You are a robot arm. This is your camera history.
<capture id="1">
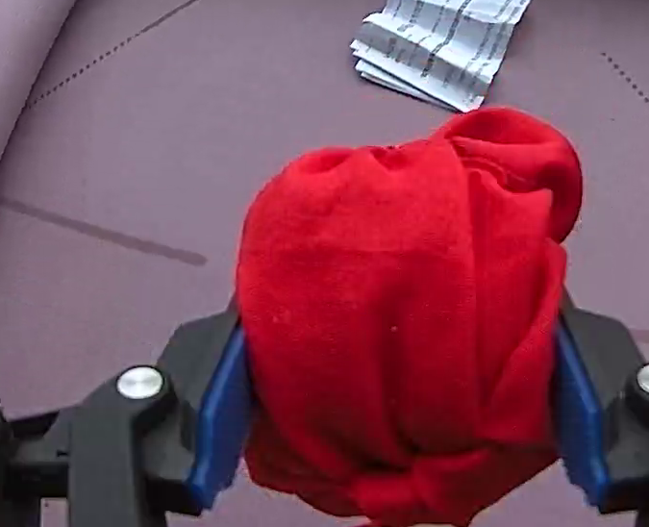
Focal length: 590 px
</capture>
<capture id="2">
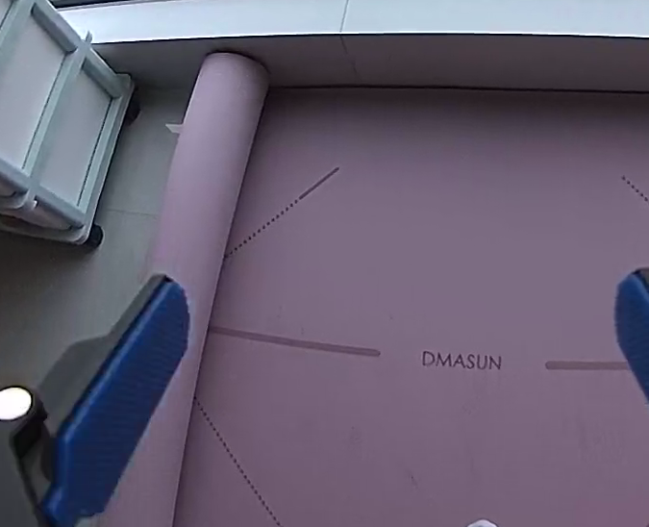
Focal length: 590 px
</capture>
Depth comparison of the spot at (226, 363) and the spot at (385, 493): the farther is the spot at (226, 363).
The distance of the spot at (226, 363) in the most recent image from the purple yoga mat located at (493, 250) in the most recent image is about 49.9 centimetres.
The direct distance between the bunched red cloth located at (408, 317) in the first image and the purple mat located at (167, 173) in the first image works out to 58.9 centimetres.
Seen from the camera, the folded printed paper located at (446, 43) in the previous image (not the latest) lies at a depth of 60.6 centimetres.
